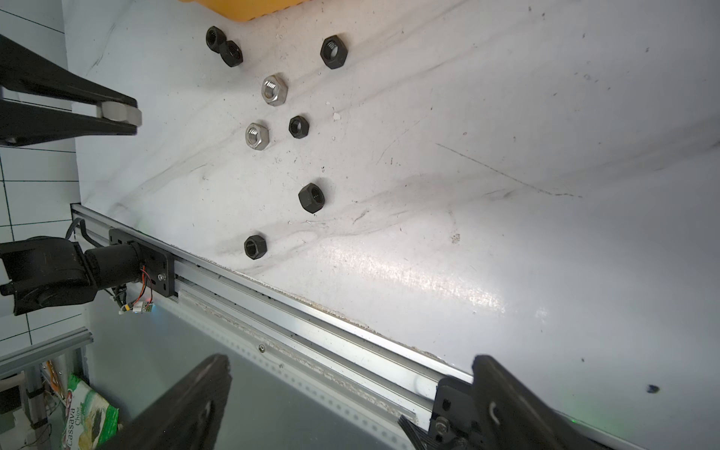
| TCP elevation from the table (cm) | 13.5 |
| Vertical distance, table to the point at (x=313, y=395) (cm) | 0.0 |
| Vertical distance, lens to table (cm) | 21.2 |
